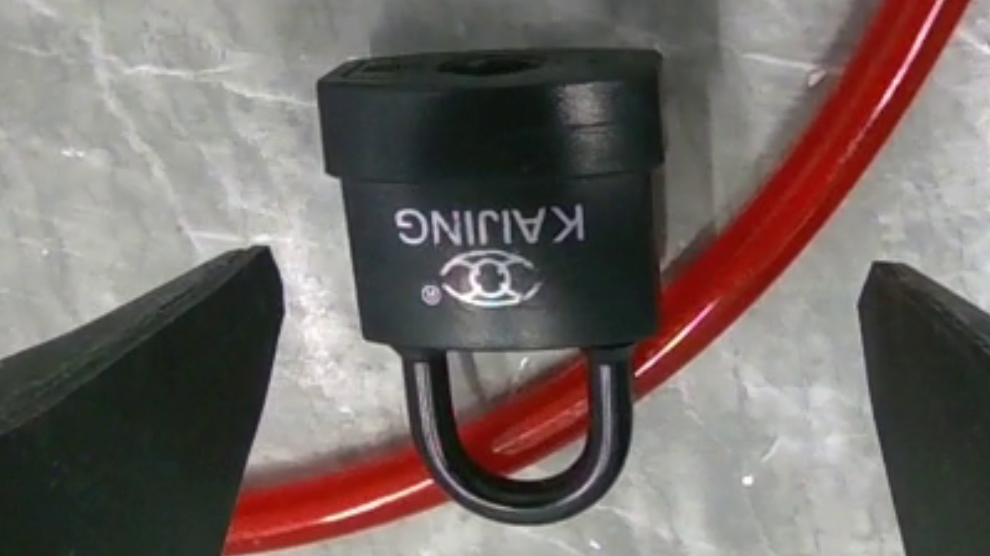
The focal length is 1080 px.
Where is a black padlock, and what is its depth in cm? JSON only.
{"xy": [495, 150], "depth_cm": 17.2}
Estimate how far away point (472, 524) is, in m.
0.226
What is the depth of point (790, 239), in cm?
19.4
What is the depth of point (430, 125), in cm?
17.2
